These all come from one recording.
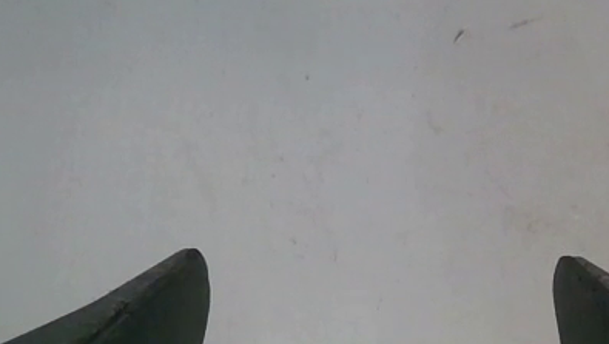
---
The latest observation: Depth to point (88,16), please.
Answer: About 11.1 inches.
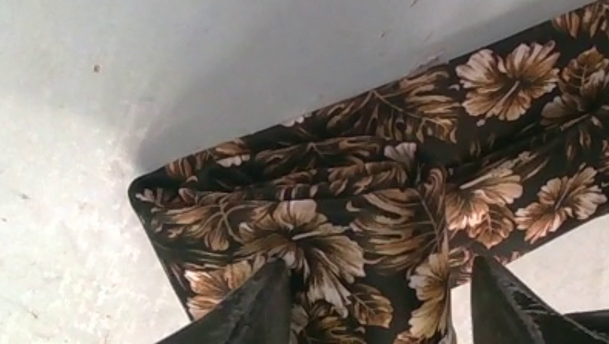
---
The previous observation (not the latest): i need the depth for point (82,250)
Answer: About 11.2 inches.
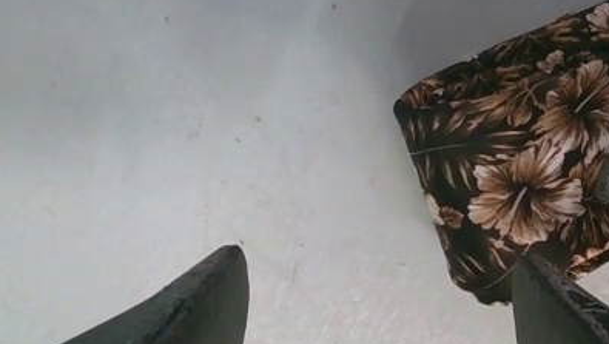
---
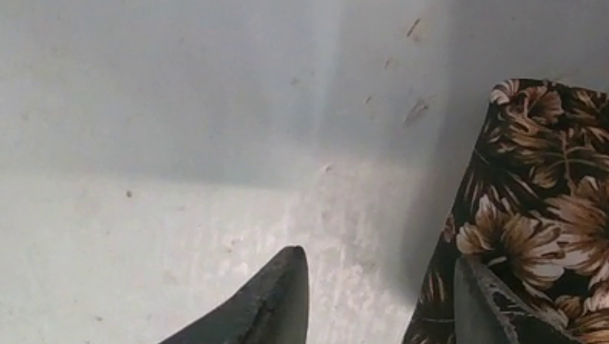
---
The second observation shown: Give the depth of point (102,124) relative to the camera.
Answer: About 6.1 inches.
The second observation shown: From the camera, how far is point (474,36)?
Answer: About 6.0 inches.
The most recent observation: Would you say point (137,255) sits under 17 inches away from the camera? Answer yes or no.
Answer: Yes.
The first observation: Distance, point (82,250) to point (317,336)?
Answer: About 4.2 inches.
